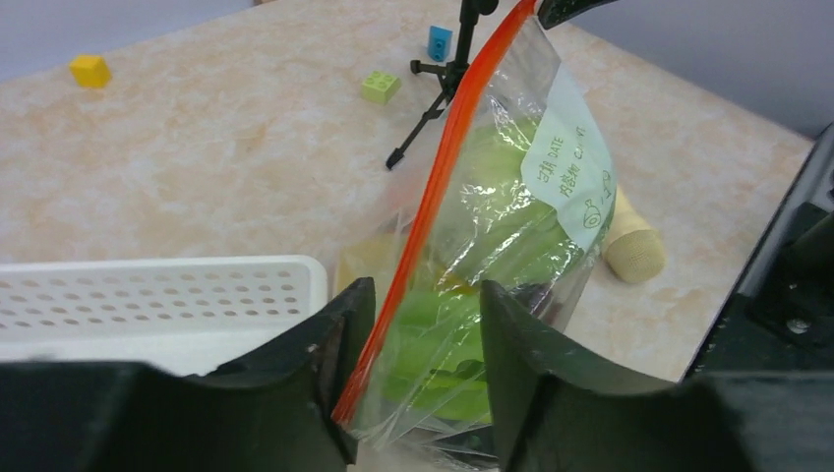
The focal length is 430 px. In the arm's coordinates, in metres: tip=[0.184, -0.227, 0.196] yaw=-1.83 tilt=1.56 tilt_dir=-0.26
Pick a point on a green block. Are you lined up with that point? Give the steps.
Green block: at (381, 86)
Where the gripper would land if lowered vertically: (422, 301)
Offset right in the picture ≈ -0.040 m
Offset up in the picture ≈ 0.373 m
Picture right, in the arm's axes = (cos(yaw), sin(yaw)) = (cos(-1.83), sin(-1.83)) = (-0.256, -0.967)
Picture up, in the arm's axes = (-sin(yaw), cos(yaw)) = (0.967, -0.256)
Move = offset right * picture right + offset up * picture up = -0.040 * (-0.256, -0.967) + 0.373 * (0.967, -0.256) = (0.371, -0.057) m
Target = tip + move = (0.184, -0.227) + (0.371, -0.057) = (0.555, -0.284) m
Distance to move = sqrt(0.371^2 + (-0.057)^2) = 0.375 m
Lined up (within 0.02 m)? 0.375 >= 0.02, so no
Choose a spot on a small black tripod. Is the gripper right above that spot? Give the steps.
Small black tripod: at (449, 73)
Where the gripper would land if lowered vertically: (422, 301)
Offset right in the picture ≈ 0.035 m
Offset up in the picture ≈ 0.336 m
Picture right, in the arm's axes = (cos(yaw), sin(yaw)) = (cos(-1.83), sin(-1.83)) = (-0.256, -0.967)
Picture up, in the arm's axes = (-sin(yaw), cos(yaw)) = (0.967, -0.256)
Move = offset right * picture right + offset up * picture up = 0.035 * (-0.256, -0.967) + 0.336 * (0.967, -0.256) = (0.316, -0.120) m
Target = tip + move = (0.184, -0.227) + (0.316, -0.120) = (0.500, -0.347) m
Distance to move = sqrt(0.316^2 + (-0.120)^2) = 0.338 m
Lined up (within 0.02 m)? 0.338 >= 0.02, so no
